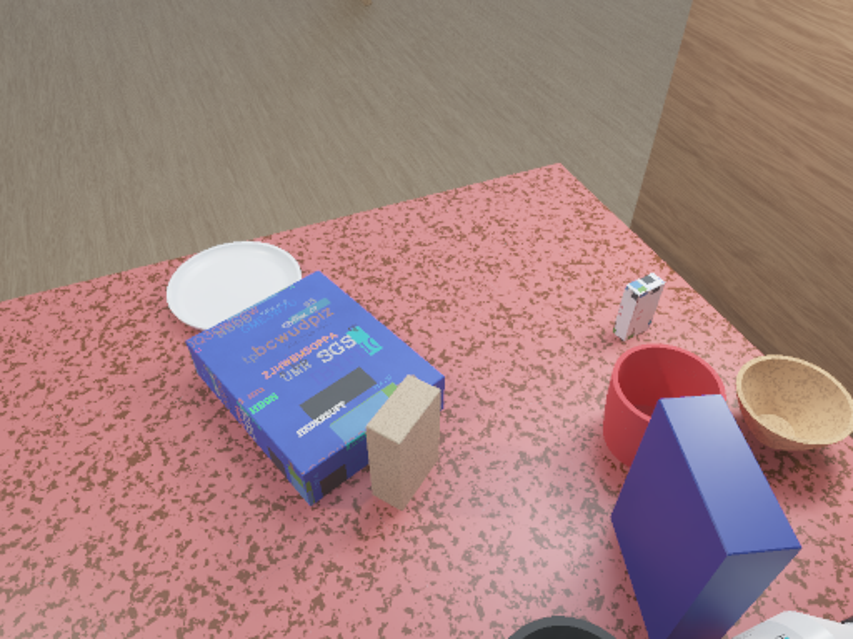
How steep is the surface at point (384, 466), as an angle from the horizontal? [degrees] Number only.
90
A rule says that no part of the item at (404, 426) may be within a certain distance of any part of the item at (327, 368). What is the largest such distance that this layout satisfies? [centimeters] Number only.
0.8
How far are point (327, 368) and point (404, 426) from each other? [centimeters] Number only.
12.0
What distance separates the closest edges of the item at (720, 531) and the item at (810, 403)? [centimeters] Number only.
9.1
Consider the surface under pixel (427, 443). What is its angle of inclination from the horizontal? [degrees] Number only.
90
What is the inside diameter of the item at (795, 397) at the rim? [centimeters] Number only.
8.0
